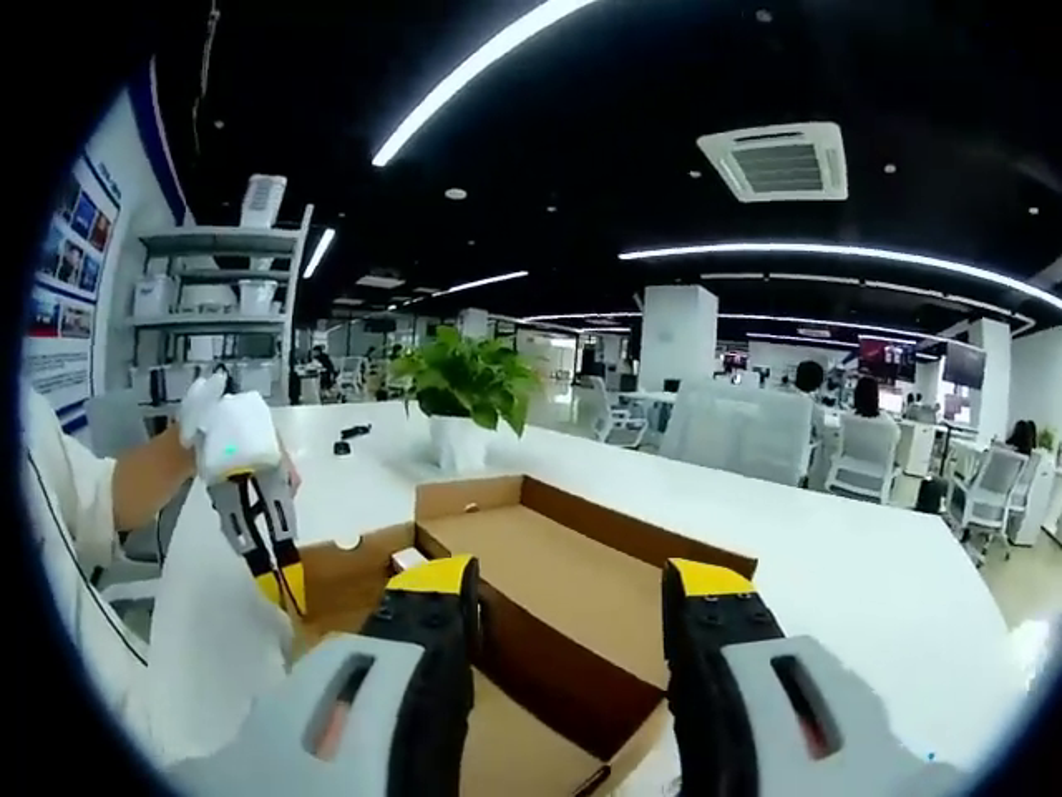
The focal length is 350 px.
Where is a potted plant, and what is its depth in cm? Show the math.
Position in the image: (470, 386)
Opposite edges: (431, 420), (516, 354)
Apparent size = √((516 - 431)² + (420 - 354)²) = 108 px
Actual size ≈ 24.3 cm
Depth = focal length × actual size / apparent size = 350 × 24.3 / 108 = 78.8 cm
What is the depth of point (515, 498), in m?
0.434
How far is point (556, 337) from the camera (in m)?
4.963
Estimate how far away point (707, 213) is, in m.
2.635
